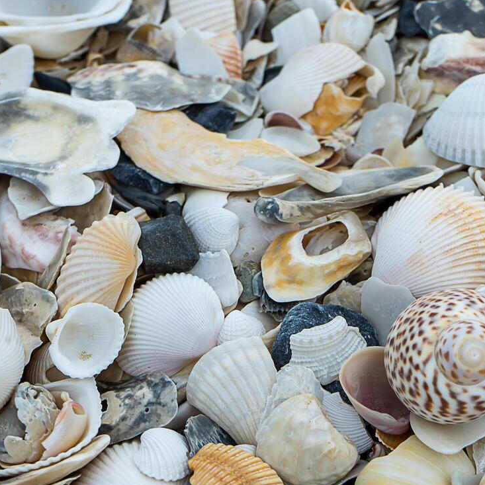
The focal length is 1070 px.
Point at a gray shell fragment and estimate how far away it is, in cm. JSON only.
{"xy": [344, 194], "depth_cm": 23.3}
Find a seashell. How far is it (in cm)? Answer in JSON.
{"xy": [212, 157], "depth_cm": 23.8}
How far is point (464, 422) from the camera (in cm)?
20.0
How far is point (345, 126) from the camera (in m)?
0.260
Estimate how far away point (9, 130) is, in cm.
23.4
